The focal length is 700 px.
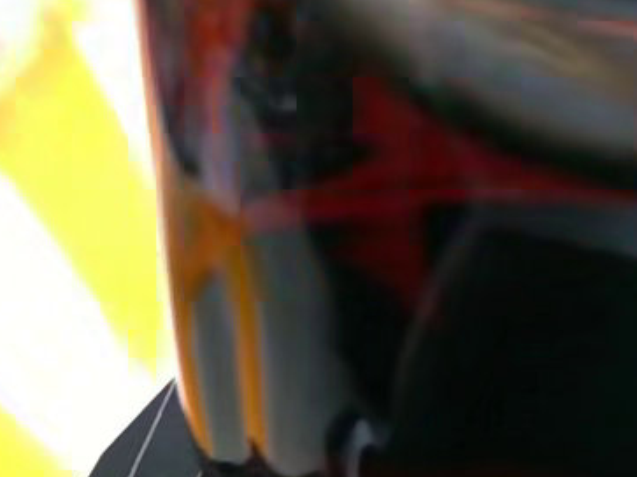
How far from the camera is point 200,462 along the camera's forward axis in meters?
0.065

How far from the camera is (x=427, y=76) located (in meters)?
0.060

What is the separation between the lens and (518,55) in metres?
0.059

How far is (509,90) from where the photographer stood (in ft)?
0.189

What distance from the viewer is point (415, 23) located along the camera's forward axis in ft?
0.207

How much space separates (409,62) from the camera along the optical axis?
0.061 metres

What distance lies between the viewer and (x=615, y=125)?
0.052 metres

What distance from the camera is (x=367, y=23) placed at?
0.208 feet
